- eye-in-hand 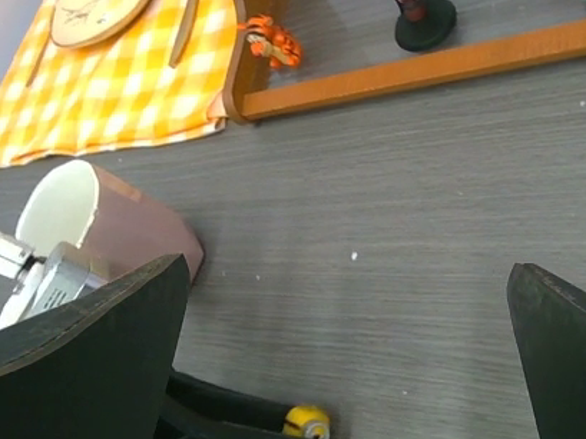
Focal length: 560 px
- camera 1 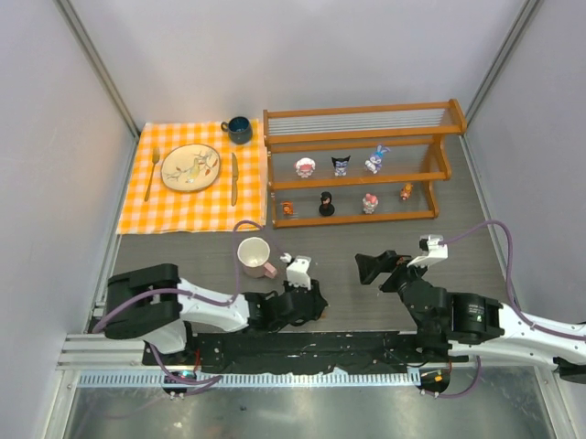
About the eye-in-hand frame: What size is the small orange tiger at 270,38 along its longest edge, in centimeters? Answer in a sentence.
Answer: It measures roughly 5 centimeters.
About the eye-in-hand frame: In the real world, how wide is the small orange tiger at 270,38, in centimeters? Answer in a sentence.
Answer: I'd put it at 3 centimeters.
